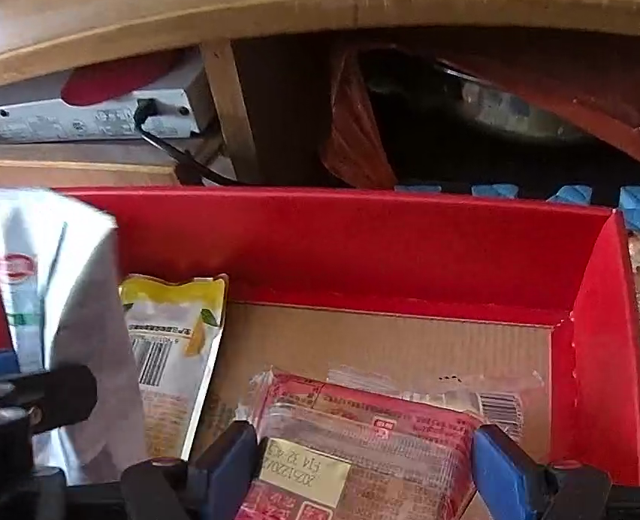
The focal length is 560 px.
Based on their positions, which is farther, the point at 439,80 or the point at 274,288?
the point at 439,80

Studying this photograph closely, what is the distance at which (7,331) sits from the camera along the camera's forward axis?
25.0 centimetres

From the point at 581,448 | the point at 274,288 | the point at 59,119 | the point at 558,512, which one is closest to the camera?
the point at 558,512

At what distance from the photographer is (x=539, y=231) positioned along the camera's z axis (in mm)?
214

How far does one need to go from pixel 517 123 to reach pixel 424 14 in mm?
167

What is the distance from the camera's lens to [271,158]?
34.6 cm

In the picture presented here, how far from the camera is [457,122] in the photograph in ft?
1.232

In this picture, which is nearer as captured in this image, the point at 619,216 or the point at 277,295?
the point at 619,216

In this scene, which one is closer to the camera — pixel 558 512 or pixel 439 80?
pixel 558 512

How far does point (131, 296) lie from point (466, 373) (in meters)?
0.174

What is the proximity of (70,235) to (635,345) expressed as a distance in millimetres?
181

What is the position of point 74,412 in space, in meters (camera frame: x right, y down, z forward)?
(-0.074, 0.044, 0.151)

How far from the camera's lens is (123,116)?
334mm

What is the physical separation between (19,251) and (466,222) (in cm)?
16.8

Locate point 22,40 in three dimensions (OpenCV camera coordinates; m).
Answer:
(-0.171, -0.128, 0.271)

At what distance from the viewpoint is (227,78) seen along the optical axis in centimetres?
30.0

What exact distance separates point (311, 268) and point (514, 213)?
9.9cm

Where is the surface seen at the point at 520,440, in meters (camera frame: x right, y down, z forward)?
(0.083, 0.074, 0.213)

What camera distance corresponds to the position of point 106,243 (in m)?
0.156

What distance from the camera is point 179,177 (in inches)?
11.33

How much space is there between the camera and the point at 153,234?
0.273 m

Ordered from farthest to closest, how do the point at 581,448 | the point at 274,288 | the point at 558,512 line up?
the point at 274,288, the point at 581,448, the point at 558,512

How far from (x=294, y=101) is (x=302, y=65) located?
2.4cm
